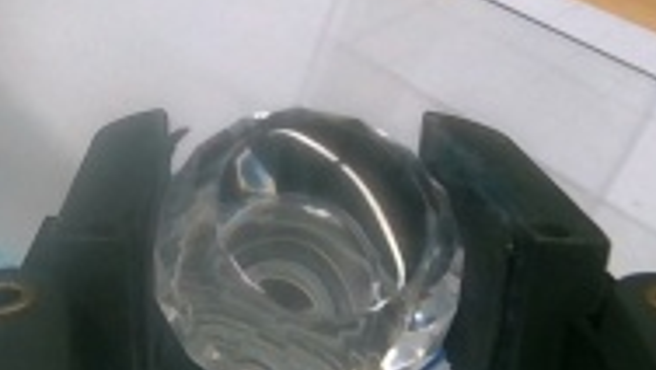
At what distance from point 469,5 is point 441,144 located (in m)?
0.215

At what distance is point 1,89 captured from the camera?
380 millimetres

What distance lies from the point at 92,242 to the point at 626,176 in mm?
333

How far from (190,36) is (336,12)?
0.123 metres

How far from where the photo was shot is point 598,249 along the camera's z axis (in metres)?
0.078

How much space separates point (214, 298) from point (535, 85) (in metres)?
0.234

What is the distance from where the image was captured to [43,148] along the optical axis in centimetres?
34.8

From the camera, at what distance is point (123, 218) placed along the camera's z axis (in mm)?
77

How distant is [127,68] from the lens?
40.0cm

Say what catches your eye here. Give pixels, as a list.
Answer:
- stamp (305, 242)

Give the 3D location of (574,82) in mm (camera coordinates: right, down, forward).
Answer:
(87, -37, 283)

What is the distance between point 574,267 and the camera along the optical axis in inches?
3.07

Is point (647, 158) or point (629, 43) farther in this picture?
point (629, 43)

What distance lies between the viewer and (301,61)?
16.41 inches

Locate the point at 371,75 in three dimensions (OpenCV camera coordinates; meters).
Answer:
(0.018, -0.048, 0.336)

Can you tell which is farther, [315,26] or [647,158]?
[315,26]

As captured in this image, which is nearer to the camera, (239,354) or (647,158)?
(239,354)

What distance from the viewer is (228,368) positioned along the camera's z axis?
80 mm
